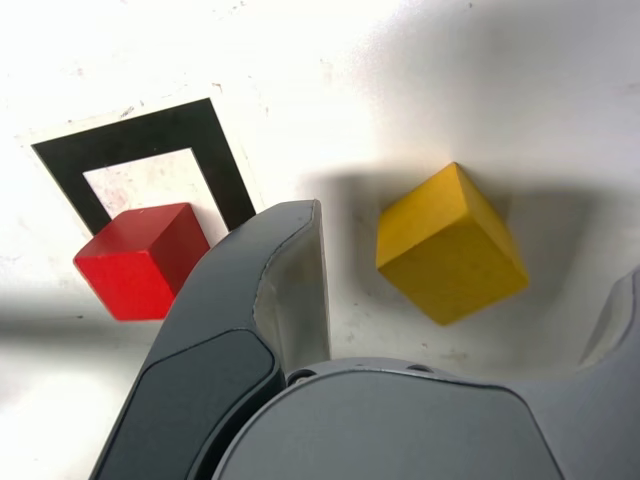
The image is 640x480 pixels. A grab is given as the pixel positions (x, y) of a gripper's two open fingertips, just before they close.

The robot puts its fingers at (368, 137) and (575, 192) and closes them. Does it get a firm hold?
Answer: No

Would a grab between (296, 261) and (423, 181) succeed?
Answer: No

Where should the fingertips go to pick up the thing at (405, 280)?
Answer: [[349, 199], [538, 247]]

